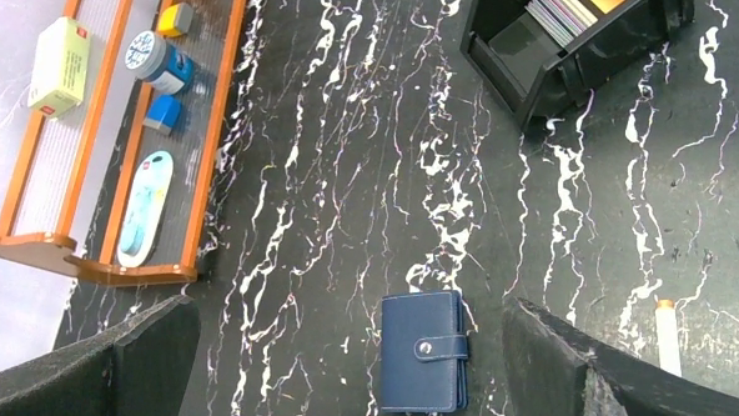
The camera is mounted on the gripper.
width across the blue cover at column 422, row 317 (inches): 3
